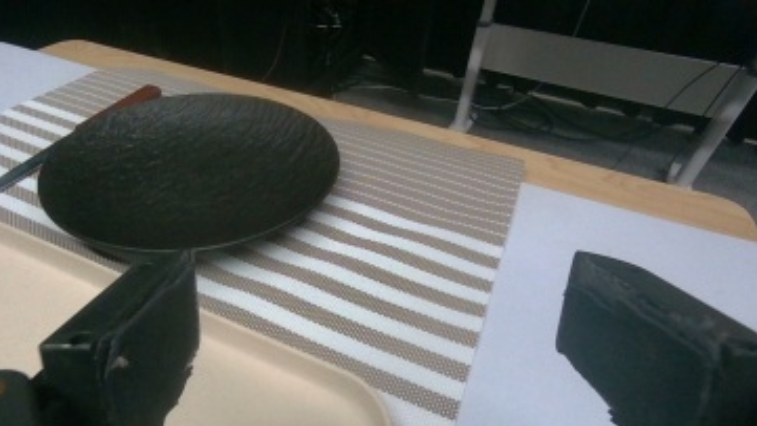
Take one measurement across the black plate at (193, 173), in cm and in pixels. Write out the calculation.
Physical size ≈ 20.4 cm
Edges: (38, 186), (338, 159)
Size in pixels = sqrt((338 - 38)^2 + (186 - 159)^2) = 301 px
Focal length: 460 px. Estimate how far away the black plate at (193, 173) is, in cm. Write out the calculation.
Distance from the camera = focal length * physical size / size in pixels = 460 * 20.4 / 301 = 31.2 cm
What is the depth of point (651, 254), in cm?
30.7
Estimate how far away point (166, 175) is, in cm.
33.8
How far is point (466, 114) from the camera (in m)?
1.657
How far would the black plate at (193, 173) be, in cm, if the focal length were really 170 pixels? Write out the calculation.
Distance from the camera = focal length * physical size / size in pixels = 170 * 20.4 / 301 = 11.5 cm
